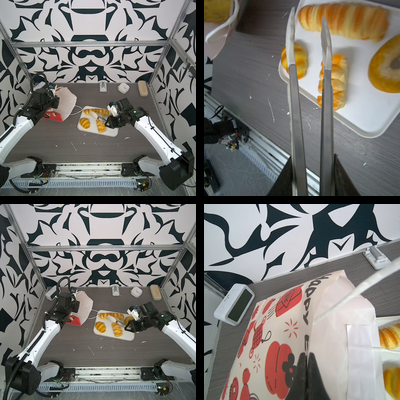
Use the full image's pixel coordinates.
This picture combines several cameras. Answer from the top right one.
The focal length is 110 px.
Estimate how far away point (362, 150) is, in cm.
24.8
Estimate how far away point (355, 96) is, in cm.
24.4
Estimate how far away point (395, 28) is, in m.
0.202
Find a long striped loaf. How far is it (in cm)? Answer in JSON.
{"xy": [344, 24], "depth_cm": 21.6}
